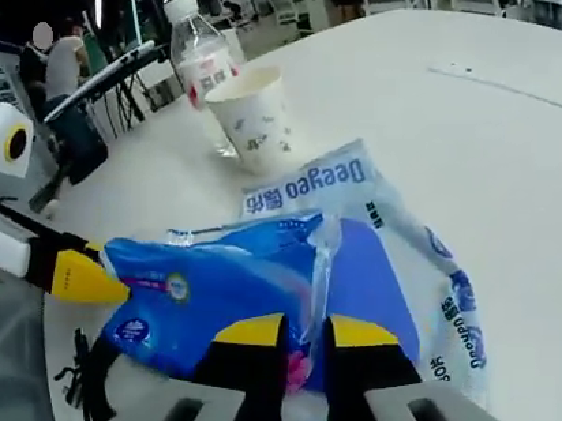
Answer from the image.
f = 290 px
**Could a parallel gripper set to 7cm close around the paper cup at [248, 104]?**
Yes

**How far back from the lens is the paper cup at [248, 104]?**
~20.8cm

